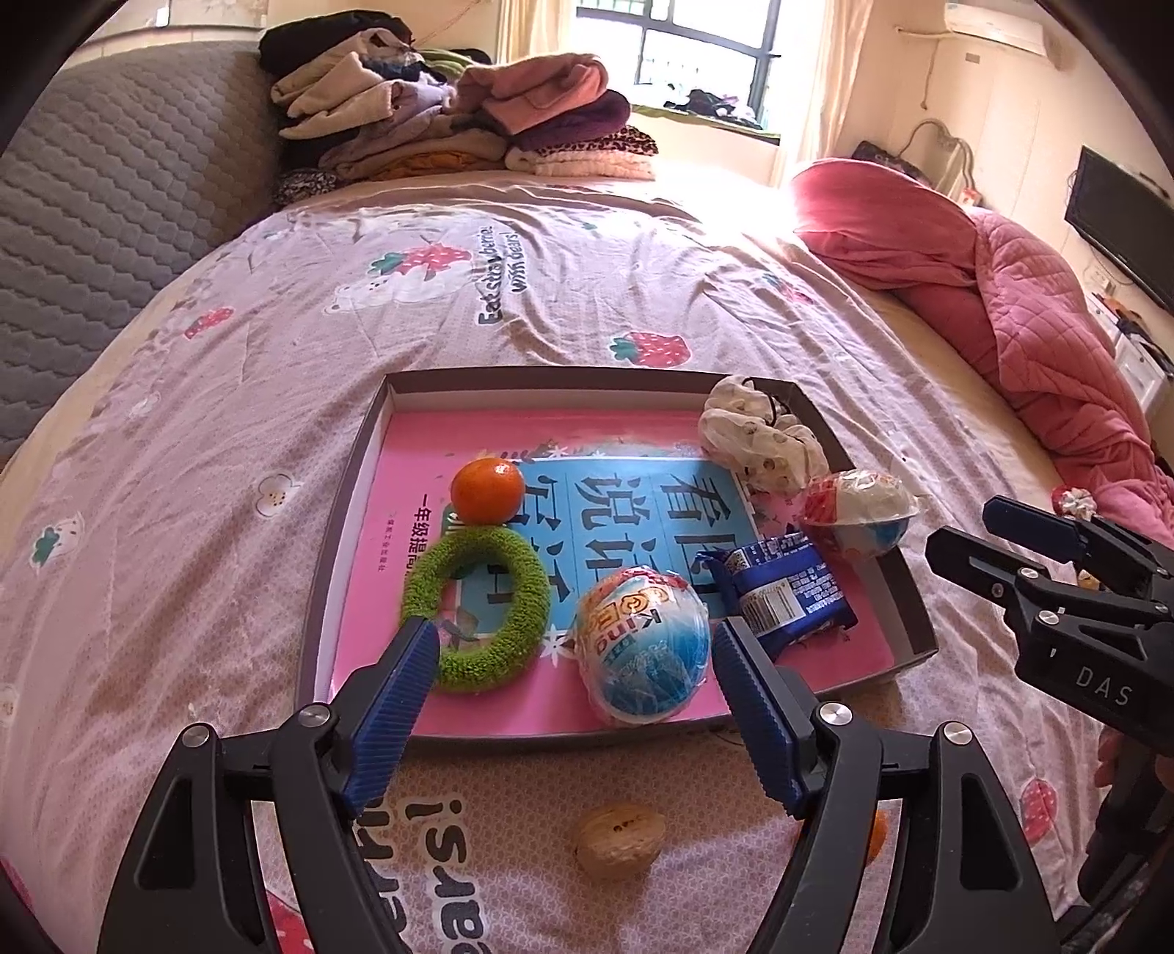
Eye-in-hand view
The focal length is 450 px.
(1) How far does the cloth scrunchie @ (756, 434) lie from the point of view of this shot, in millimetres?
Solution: 233 mm
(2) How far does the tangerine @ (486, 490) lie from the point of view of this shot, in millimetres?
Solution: 221 mm
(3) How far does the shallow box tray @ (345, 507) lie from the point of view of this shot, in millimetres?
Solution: 215 mm
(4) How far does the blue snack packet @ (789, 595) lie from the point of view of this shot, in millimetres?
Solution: 196 mm
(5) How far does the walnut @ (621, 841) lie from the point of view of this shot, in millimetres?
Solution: 124 mm
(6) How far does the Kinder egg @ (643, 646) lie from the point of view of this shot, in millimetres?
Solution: 144 mm
